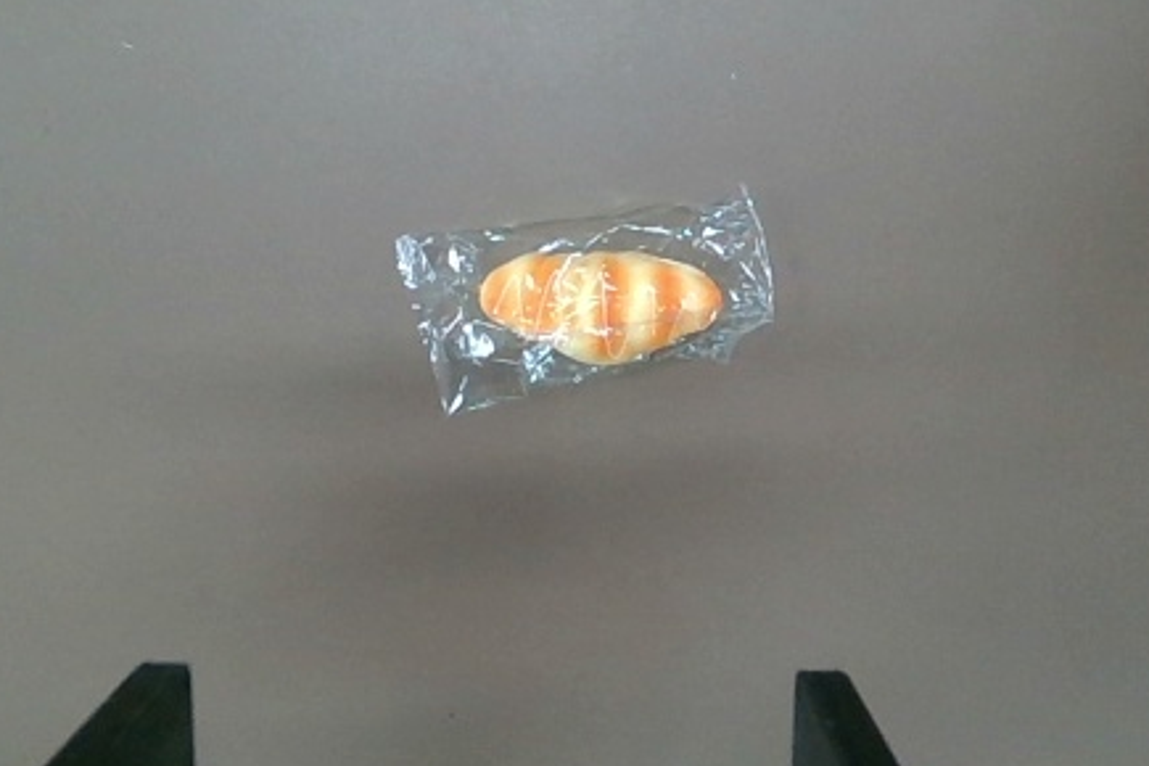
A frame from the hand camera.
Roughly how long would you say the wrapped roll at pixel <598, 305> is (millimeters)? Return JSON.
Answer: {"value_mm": 129}
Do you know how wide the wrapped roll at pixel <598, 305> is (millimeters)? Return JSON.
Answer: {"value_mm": 61}
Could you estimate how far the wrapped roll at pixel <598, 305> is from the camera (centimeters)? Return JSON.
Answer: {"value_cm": 53.6}
